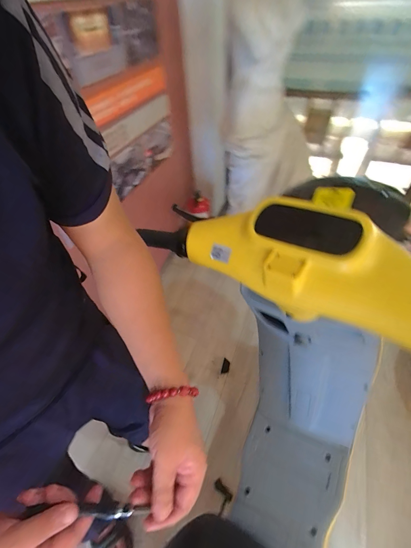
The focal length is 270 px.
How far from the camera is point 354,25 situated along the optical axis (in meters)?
1.121

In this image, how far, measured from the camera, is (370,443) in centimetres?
105.1

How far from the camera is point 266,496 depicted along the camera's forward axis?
0.800 meters

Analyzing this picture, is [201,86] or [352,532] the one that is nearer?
[352,532]

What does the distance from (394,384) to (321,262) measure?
3.707 ft

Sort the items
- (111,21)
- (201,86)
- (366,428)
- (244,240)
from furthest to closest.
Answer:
(201,86)
(366,428)
(111,21)
(244,240)

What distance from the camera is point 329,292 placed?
0.341 m

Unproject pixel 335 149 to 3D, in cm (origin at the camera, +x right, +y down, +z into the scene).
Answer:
(88.1, -84.3, 185.4)

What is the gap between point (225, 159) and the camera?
4.349 feet

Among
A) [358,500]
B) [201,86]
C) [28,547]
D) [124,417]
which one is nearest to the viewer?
[28,547]

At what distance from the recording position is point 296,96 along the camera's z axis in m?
1.638

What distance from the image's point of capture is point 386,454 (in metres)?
1.043

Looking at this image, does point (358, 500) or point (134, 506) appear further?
point (358, 500)

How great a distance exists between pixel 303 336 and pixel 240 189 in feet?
2.951

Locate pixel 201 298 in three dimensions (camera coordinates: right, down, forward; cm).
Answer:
(-2.2, 14.1, 155.2)

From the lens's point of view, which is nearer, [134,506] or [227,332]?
[134,506]

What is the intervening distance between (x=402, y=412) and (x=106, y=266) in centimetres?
132.5

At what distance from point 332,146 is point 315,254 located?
1909 millimetres

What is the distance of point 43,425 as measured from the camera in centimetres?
45.1

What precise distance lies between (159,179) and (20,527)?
1.544 metres

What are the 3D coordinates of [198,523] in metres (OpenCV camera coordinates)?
(-0.012, 0.441, 0.481)

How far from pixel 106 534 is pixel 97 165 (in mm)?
1128

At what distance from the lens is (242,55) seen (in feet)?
3.344
